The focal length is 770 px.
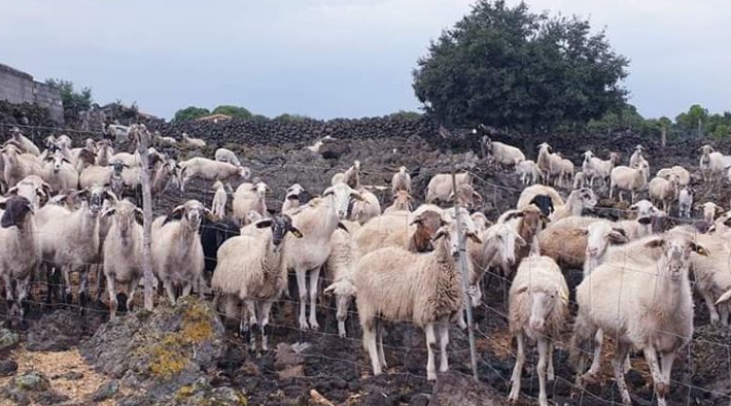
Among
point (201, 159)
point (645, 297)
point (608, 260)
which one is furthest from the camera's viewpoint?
point (201, 159)

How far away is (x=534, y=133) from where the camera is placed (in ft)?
134

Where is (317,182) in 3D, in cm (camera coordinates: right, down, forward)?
(-160, -67, 2562)

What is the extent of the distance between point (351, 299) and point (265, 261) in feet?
5.53

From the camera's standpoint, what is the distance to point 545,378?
27.0 feet

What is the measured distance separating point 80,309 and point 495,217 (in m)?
10.6

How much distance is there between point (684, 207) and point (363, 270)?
53.8ft

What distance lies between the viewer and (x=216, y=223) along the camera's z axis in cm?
1319

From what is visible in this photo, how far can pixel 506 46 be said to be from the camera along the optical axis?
38546 millimetres

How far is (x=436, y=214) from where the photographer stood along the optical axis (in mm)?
10618

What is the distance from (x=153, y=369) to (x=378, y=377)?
2.45m

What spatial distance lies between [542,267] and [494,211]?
10259 mm

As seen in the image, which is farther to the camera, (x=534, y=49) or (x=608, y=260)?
(x=534, y=49)

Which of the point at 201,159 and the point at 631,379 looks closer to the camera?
the point at 631,379

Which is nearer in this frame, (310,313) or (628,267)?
(628,267)

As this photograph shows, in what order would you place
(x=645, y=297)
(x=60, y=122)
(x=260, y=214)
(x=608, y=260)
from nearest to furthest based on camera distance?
1. (x=645, y=297)
2. (x=608, y=260)
3. (x=260, y=214)
4. (x=60, y=122)

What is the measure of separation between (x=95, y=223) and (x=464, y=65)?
97.1ft

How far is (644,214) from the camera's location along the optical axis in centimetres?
1356

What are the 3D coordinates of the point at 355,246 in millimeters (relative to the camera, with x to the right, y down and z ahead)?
(-155, 691, 12174)

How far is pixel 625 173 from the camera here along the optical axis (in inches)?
1106

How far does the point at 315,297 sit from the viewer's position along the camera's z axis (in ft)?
37.9

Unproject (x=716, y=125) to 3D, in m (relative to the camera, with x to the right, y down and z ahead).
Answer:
(29.35, -6.51, 64.92)

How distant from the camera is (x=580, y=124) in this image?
4574 centimetres
